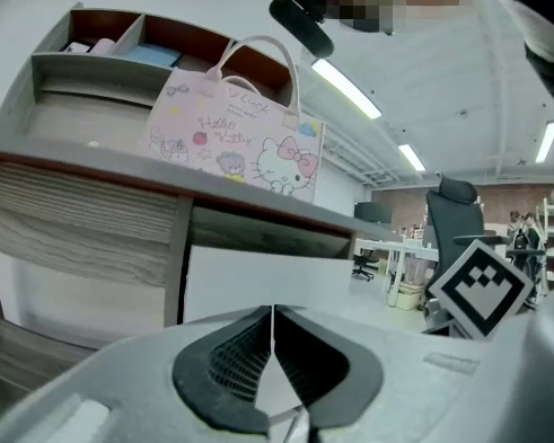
- Along the viewing direction, how far away is the surface at (412, 248), in metres? Round it.
- About 1.7 metres.
- does the surface at (147, 161) sit closer to the lens than the surface at (384, 198) does
True or false?
- True.
- I wonder if the surface at (345, 257) is further away from the camera than the surface at (397, 193). True or false?
- False.
- In terms of distance from the camera, does the surface at (368, 192) exceed the surface at (280, 152)? True or false?
- True.
- Quick check: how far is the surface at (384, 198) from the surface at (147, 161), in metres? Round it.
- About 6.2 metres.
